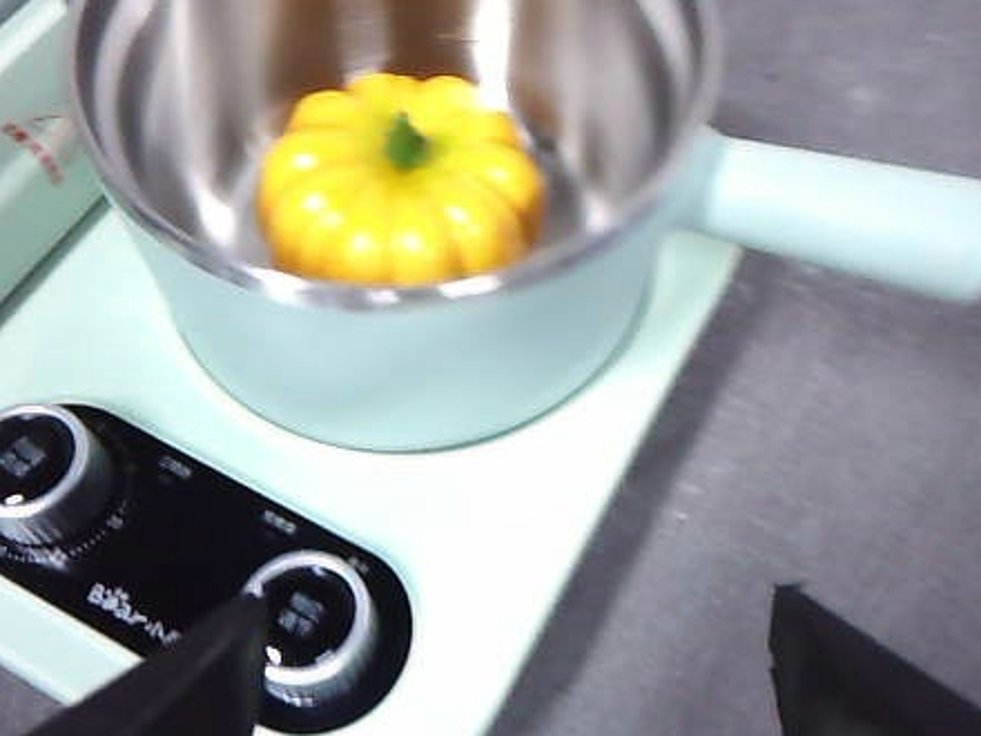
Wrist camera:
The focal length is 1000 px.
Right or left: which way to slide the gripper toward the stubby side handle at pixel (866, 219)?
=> Right for the stubby side handle at pixel (866, 219).
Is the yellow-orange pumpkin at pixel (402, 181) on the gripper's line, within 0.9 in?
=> No.
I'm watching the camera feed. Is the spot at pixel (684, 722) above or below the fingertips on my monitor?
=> In the image, the spot at pixel (684, 722) is below the fingertips.
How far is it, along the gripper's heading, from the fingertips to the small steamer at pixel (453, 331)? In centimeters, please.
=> Still 11.3 cm.
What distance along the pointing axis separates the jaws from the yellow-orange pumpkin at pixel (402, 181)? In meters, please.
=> Close to 0.165 m.
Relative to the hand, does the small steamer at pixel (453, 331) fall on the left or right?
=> Hmm, left.
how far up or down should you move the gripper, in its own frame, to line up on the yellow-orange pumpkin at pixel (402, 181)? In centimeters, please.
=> You'd move 2.5 cm up.
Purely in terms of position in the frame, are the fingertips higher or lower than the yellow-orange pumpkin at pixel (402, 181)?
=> In the frame, the fingertips appear lower than the yellow-orange pumpkin at pixel (402, 181).
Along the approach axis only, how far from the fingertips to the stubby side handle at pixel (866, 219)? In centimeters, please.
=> 15.2 cm from the fingertips.
